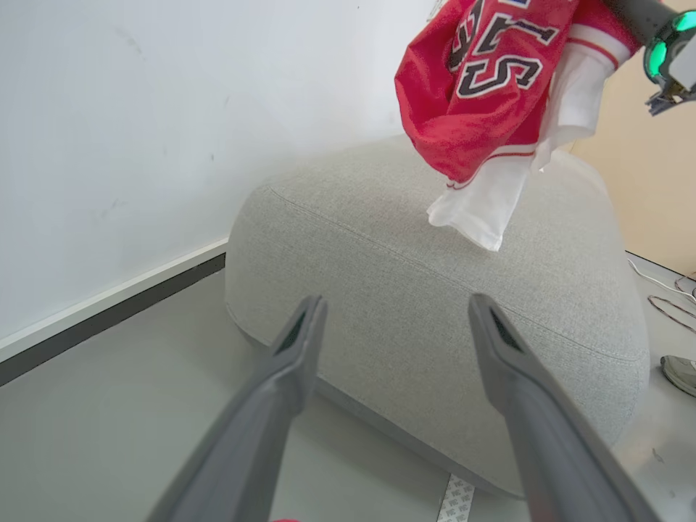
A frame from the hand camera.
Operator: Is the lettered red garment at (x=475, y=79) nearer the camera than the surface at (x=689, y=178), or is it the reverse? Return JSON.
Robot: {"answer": "lettered red garment at (x=475, y=79)"}
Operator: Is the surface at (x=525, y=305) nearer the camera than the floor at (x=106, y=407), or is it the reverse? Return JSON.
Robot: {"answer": "surface at (x=525, y=305)"}
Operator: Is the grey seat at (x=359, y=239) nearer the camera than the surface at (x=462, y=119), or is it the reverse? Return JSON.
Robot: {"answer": "surface at (x=462, y=119)"}
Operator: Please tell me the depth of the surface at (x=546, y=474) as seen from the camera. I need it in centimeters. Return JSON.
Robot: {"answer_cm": 5.6}
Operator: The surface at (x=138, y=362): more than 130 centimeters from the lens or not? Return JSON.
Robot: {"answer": false}
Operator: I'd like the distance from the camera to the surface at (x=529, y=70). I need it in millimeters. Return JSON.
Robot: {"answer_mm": 245}
